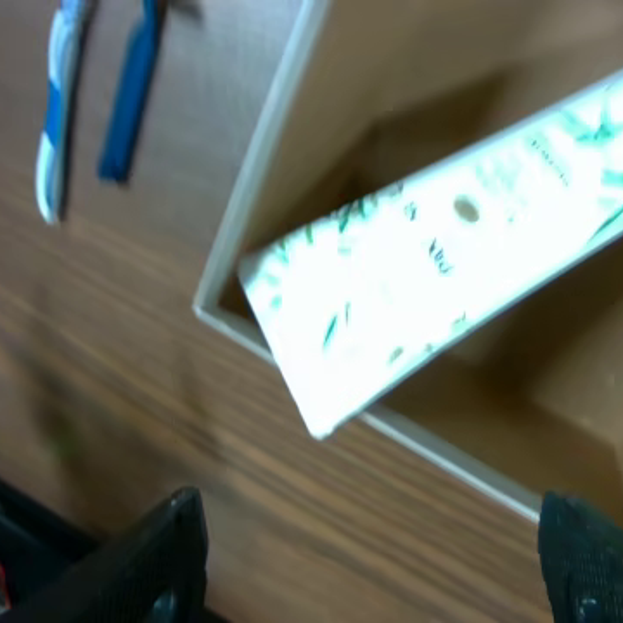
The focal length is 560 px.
offset to the blue-and-white toothbrush at x=52, y=141, gripper frame (cm)	20.0 to the left; 2.5 up; 26.7 forward
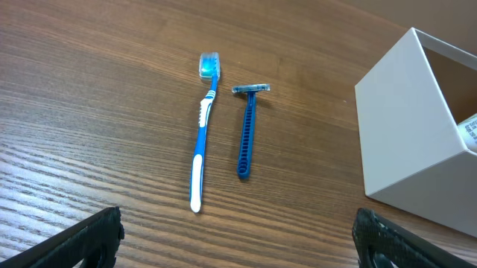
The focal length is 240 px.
offset to the blue-and-white toothbrush at x=209, y=66, gripper frame (cm)	3.4 to the left; 2.0 up; 21.7 forward
